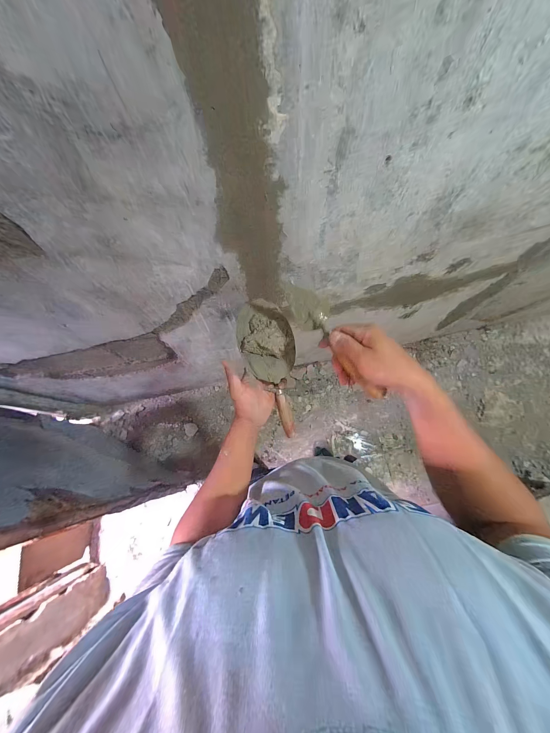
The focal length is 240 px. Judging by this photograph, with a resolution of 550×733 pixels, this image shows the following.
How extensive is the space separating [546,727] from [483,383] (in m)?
1.759

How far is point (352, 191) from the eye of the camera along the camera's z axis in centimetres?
49.1

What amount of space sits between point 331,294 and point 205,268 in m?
0.441

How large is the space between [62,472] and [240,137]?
92.0 cm

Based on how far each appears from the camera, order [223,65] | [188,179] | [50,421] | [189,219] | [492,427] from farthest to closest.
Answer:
[492,427], [50,421], [189,219], [188,179], [223,65]

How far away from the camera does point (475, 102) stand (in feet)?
1.290

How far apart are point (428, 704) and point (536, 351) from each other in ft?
7.036

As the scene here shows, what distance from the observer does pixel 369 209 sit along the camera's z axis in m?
0.543

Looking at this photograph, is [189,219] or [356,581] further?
[189,219]

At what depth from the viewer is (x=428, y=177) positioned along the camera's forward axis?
0.499 metres

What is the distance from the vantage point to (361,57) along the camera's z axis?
12.52 inches

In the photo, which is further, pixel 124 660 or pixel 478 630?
pixel 124 660

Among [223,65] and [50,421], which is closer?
[223,65]

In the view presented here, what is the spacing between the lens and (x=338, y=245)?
61.7 centimetres

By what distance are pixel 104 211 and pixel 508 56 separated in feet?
2.186

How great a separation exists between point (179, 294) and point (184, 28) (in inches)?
18.77

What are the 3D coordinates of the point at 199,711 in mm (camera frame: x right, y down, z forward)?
(-41, 188, 132)

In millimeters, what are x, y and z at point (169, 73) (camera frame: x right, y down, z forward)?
(-129, -358, 297)

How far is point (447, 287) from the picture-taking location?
952 mm

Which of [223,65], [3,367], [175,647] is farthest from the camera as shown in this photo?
[3,367]

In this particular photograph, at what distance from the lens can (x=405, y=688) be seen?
0.125 meters

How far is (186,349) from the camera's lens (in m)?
1.008

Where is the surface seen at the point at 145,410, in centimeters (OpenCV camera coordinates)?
(-79.6, 26.9, 149.8)
